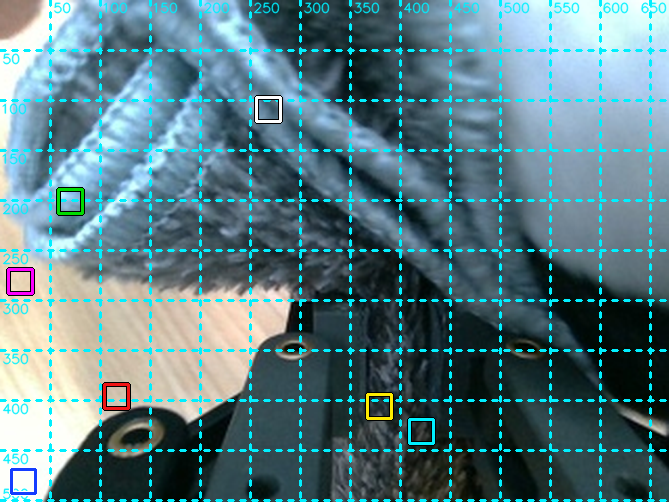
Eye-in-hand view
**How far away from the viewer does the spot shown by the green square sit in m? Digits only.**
0.068

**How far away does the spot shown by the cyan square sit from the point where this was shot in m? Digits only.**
0.084

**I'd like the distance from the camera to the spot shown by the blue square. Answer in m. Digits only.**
0.135

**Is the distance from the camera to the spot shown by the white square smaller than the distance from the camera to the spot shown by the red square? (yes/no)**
yes

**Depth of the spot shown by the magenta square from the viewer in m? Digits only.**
0.174

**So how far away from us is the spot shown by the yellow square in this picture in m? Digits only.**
0.082

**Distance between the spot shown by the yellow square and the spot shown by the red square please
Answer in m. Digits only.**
0.104

